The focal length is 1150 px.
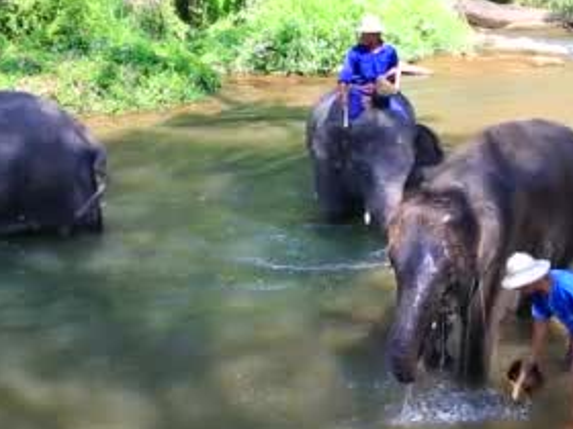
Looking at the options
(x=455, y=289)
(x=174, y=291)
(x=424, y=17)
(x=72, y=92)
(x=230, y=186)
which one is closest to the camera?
(x=455, y=289)

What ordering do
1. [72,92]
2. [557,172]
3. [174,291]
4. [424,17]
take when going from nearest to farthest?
1. [557,172]
2. [174,291]
3. [72,92]
4. [424,17]

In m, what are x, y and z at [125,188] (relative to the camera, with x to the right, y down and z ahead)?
(-1.57, -0.25, 11.34)

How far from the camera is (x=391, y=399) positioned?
628 cm

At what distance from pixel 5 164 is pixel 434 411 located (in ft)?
15.3

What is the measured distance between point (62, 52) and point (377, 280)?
31.8ft

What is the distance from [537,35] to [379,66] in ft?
50.3

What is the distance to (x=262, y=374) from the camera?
6.71 m

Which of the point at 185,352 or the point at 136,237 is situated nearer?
the point at 185,352

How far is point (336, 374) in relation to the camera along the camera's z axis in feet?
21.9

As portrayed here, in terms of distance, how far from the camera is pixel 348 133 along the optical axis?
30.8ft

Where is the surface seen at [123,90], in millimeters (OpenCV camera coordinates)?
(-2181, -1659, 15606)

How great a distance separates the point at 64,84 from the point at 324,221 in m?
6.44

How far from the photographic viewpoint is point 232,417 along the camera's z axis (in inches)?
241

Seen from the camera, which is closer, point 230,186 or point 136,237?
point 136,237

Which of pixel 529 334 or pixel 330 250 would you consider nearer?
pixel 529 334

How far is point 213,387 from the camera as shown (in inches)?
257

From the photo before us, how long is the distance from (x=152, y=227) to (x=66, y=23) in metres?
8.34

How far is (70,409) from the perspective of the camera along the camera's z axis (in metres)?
6.26

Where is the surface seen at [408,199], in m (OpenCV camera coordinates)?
(0.61, -0.08, 5.77)

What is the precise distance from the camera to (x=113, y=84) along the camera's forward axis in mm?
15597

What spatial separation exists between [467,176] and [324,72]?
1317cm

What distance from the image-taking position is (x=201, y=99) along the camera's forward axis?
1644 cm
